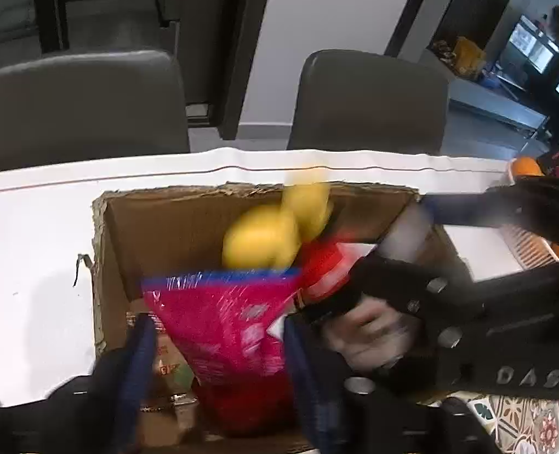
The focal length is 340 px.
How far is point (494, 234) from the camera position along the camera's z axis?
517mm

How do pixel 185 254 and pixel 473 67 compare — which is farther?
pixel 473 67

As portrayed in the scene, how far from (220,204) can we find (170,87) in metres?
0.241

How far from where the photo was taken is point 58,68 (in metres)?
0.303

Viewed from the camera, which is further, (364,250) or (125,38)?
(125,38)

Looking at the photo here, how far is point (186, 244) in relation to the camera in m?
0.228

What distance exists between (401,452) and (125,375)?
7.9 cm

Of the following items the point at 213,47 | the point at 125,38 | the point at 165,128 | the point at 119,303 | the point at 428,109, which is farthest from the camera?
the point at 125,38

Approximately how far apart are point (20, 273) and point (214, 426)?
0.239 metres

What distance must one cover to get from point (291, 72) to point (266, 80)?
113mm

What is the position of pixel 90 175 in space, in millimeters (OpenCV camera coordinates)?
(-220, -63, 349)

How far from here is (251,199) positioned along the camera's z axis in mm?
207

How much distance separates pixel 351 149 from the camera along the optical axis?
0.554m

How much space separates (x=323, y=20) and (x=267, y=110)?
0.490 meters

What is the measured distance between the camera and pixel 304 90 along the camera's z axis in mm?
467

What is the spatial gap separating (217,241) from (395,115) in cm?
47.1

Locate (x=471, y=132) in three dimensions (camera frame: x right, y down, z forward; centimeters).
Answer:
(162.1, -77.0, 240.5)

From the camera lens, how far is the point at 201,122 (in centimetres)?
153.8

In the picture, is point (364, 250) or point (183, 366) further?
point (364, 250)

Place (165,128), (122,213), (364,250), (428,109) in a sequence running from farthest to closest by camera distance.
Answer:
(428,109) > (165,128) > (364,250) > (122,213)

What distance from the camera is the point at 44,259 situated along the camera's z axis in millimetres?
278

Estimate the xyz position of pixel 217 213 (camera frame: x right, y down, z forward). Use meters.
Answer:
(-0.038, -0.009, 0.209)

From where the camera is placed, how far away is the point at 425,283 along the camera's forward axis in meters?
0.117
